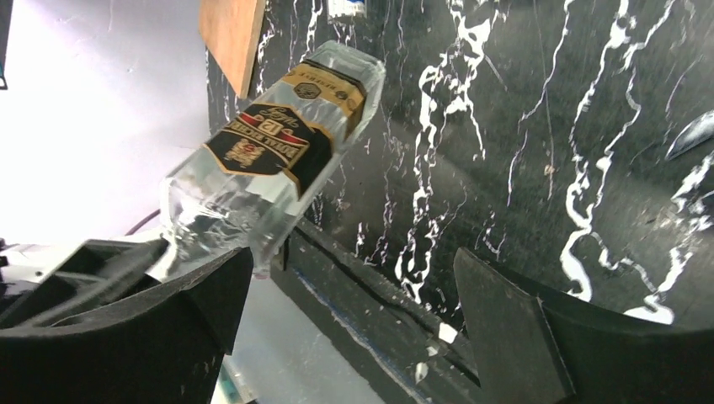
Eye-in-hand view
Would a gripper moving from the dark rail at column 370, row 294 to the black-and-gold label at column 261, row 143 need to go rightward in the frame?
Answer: no
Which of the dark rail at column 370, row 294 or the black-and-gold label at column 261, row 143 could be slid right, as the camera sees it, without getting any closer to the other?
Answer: the dark rail
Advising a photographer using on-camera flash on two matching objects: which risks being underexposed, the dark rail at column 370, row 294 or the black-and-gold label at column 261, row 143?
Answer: the dark rail
